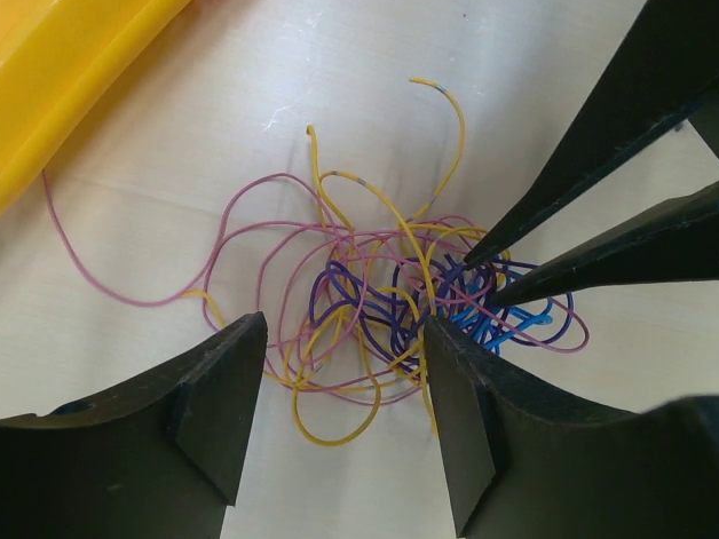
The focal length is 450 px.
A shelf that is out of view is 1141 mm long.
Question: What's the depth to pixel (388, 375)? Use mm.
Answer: 205 millimeters

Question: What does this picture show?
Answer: Black gripper fingers surround a tangle of pink, yellow, purple and blue wires or cords on a pale surface, with part of a yellow object in the top left corner.

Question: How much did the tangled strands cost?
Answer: The photo can't tell me that.

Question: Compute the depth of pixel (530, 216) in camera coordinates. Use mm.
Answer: 126 millimeters

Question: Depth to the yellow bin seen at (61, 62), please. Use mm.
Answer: 142 millimeters

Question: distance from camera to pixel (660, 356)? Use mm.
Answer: 226 millimeters

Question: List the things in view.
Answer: Tangled colourful strands, black gripper fingers, black pointed tips, part of a yellow object and a pale surface.

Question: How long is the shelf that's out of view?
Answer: 1141 mm

